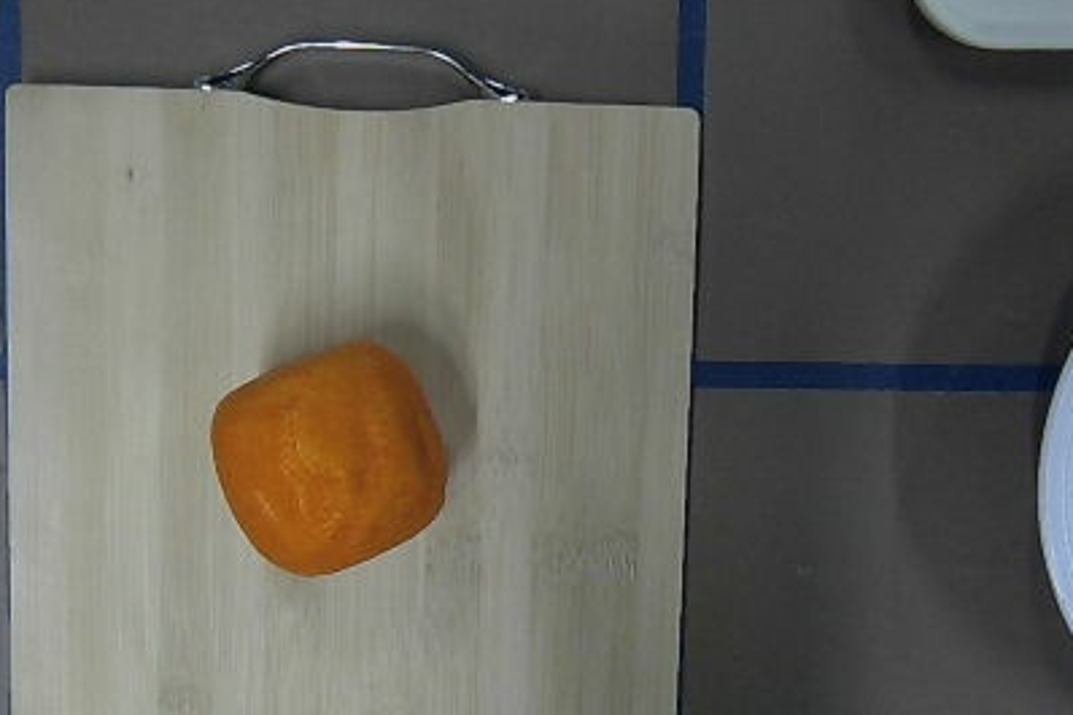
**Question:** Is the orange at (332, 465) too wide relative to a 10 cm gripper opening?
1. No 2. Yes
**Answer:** 1

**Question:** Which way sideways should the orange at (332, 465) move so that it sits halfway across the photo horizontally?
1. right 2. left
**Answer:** 1

